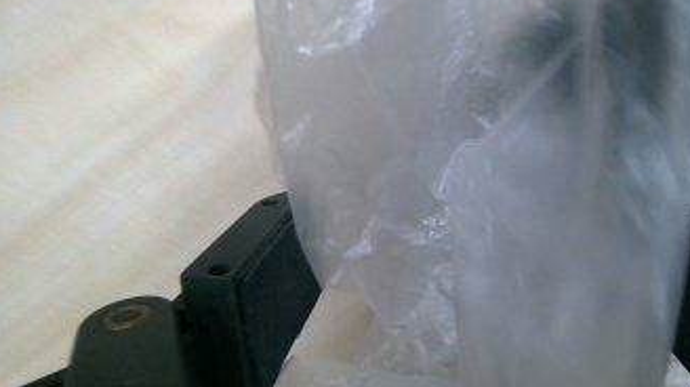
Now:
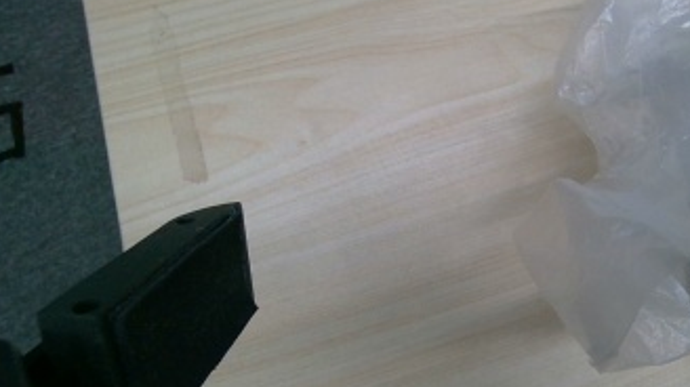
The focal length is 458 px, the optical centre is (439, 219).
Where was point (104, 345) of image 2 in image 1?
on the gripper
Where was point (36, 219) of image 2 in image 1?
out of view
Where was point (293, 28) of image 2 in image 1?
out of view
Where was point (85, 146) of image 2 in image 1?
out of view
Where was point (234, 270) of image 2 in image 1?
on the gripper
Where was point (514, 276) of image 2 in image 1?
hidden
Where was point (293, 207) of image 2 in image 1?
out of view
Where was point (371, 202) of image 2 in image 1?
[47, 315]
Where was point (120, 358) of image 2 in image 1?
on the gripper
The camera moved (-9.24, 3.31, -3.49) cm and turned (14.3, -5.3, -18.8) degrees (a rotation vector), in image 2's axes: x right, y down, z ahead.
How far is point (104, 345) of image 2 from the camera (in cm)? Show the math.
Match in image 1: it moves with the camera, so can't triangulate
Depth ≈ 5.7 cm
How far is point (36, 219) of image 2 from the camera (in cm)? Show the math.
Match in image 1: out of view, so can't triangulate
Depth ≈ 75.6 cm
